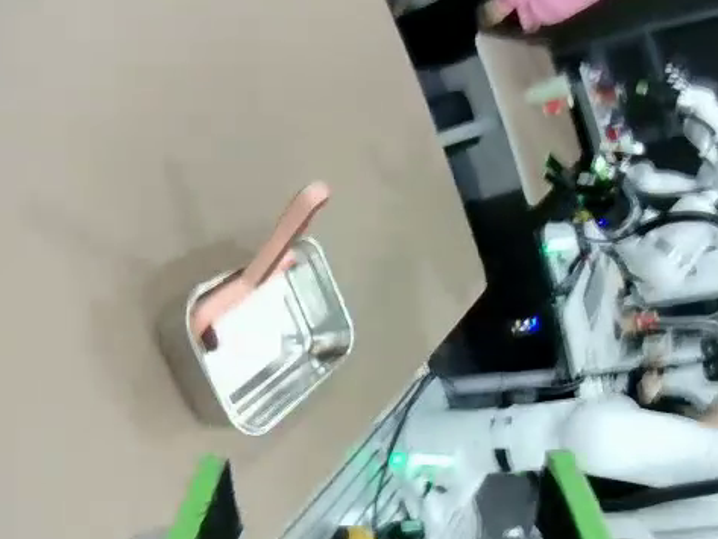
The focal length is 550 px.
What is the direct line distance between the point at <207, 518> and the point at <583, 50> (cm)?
The distance is about 473.9 cm.

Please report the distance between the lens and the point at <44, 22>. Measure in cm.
Estimated at 37.7 cm.

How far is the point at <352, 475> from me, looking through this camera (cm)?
I'd say 80.3 cm.

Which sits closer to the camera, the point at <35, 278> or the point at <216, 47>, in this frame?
The point at <35, 278>, by the look of it.

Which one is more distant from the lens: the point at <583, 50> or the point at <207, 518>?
It's the point at <583, 50>.

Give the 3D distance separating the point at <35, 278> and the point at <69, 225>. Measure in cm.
I'd say 5.0 cm.

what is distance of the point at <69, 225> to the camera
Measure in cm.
Around 37.6 cm.

